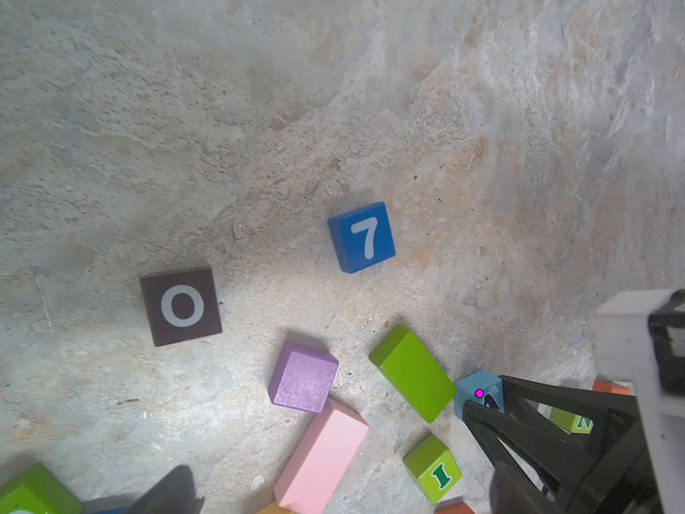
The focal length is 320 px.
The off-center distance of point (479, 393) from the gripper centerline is 9 centimetres right.
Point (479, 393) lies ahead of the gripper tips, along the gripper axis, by 10 centimetres.
